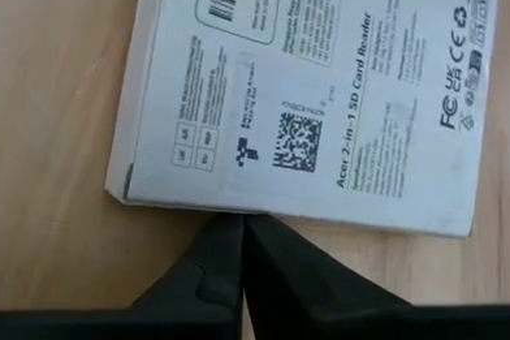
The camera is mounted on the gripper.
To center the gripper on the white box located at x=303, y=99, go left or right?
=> Right
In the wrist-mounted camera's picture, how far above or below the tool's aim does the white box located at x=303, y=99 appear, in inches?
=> 1.2 inches up
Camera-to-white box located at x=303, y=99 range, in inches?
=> About 3.8 inches
